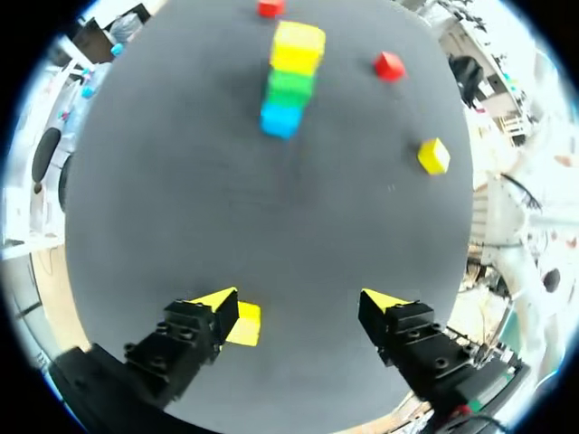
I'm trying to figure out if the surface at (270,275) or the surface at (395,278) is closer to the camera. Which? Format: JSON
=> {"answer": "surface at (270,275)"}
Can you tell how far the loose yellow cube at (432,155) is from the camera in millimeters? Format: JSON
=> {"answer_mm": 180}
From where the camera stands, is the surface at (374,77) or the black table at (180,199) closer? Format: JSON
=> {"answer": "black table at (180,199)"}
